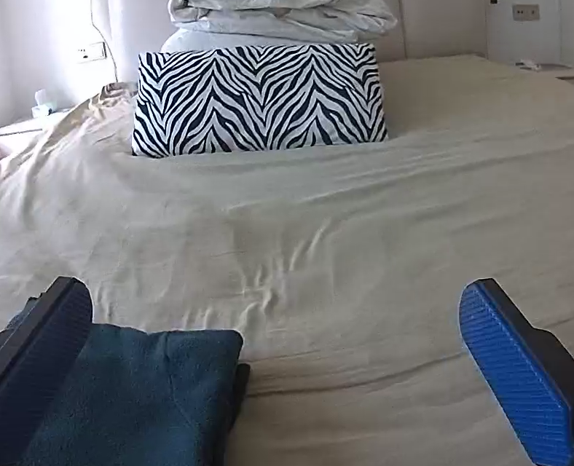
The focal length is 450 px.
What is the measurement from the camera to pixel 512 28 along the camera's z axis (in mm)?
2183

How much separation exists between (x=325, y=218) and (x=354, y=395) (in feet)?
1.160

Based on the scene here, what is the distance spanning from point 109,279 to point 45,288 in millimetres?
94

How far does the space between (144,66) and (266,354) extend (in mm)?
939

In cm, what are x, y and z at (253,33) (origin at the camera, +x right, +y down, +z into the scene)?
(-9.2, -55.1, 116.5)

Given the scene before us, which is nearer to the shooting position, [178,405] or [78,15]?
[178,405]

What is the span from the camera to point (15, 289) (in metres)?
0.551

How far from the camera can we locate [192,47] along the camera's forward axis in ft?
3.937

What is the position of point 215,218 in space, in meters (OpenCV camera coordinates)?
(-0.114, -0.022, 0.717)

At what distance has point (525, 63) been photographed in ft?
7.373

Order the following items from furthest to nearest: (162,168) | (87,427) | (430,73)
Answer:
(430,73)
(162,168)
(87,427)

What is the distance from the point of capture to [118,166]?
99.0 centimetres

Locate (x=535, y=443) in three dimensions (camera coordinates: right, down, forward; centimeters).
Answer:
(4.7, 4.3, 7.2)

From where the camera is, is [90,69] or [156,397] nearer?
[156,397]

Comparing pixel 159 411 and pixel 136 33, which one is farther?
pixel 136 33

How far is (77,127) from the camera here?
140.9 centimetres

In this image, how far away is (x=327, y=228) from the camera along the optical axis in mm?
651

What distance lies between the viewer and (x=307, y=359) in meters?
0.421

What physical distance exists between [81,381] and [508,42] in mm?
2669

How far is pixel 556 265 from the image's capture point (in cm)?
50.4

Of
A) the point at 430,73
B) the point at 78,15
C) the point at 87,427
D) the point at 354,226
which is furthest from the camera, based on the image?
the point at 78,15

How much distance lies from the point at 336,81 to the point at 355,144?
0.558 feet

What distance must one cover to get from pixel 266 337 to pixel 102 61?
2.177m
